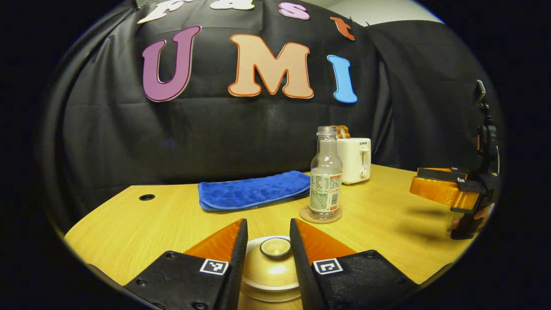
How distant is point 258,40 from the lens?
48.5cm

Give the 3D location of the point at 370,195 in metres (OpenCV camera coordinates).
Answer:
(0.265, 0.128, 0.375)

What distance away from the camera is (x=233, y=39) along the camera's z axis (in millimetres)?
454

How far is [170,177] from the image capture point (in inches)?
19.99

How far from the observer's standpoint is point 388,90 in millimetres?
754

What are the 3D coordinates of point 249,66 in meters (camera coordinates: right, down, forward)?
(-0.093, -0.371, 0.498)

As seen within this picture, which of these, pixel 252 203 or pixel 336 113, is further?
pixel 336 113

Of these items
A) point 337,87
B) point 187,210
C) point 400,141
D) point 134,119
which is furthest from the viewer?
point 400,141

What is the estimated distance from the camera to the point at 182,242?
0.194 metres

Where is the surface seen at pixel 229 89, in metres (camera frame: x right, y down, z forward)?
(-0.160, -0.263, 0.501)

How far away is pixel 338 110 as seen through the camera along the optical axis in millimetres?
659

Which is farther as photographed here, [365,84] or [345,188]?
[365,84]

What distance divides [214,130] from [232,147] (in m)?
0.095

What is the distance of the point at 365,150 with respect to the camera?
0.451 metres

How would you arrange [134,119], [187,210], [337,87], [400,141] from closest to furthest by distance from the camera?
1. [187,210]
2. [134,119]
3. [337,87]
4. [400,141]

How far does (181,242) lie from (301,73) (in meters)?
0.717

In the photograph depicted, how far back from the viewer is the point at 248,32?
1.567 ft

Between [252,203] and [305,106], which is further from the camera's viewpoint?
[305,106]

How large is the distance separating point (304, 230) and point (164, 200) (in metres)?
0.423

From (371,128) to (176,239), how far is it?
3.046 feet

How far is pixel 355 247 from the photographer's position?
17.8cm

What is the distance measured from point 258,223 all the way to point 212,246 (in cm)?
21.1

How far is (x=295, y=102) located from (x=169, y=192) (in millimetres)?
591
